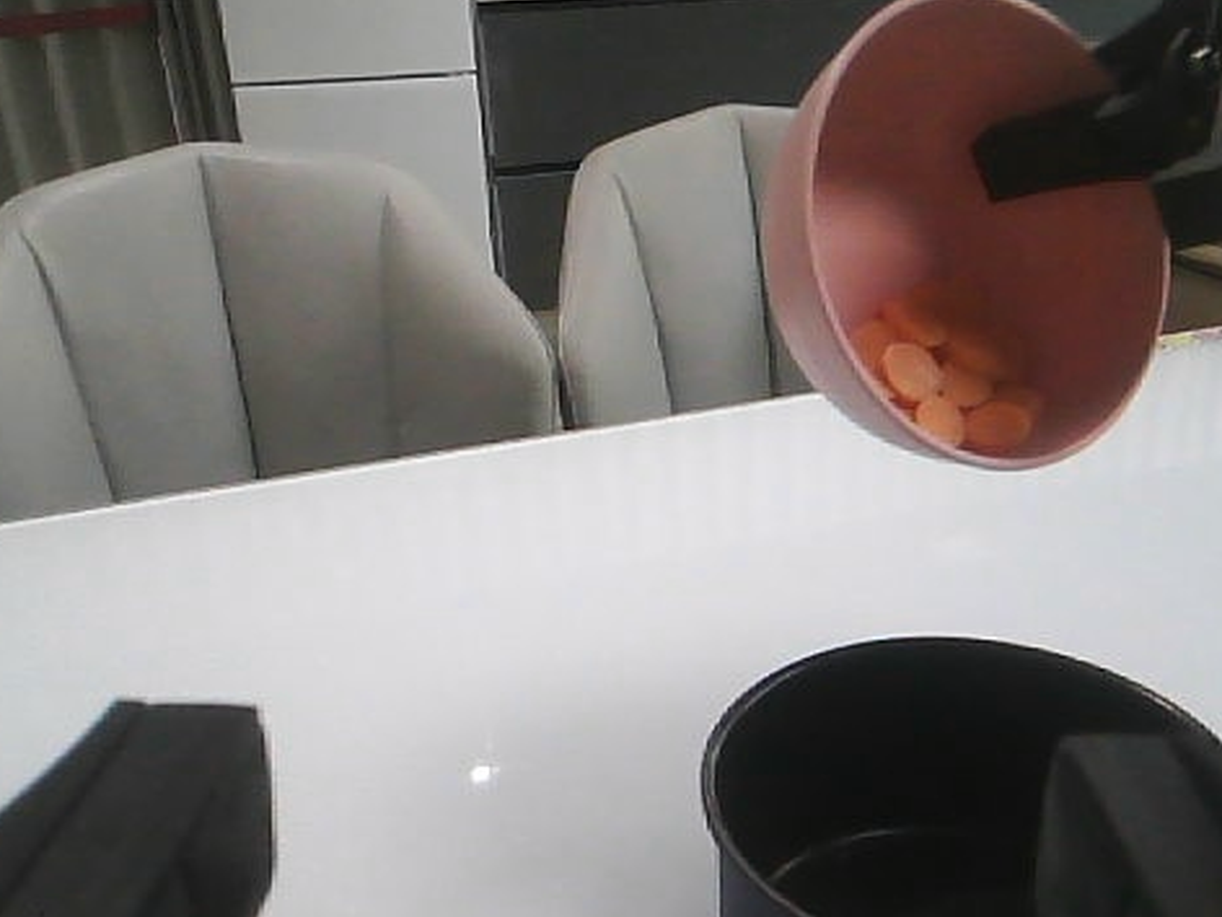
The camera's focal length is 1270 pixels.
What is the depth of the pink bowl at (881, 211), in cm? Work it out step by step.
Physical span ≈ 13.7 cm
Edges: (918, 449), (1024, 0)
Span in pixels = √((1024 - 918)² + (449 - 0)²) = 461 px
Depth = focal length × physical span / span in pixels = 1270 × 13.7 / 461 = 37.7 cm
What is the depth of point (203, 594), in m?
0.703
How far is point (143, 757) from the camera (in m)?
0.095
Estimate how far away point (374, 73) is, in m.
2.557
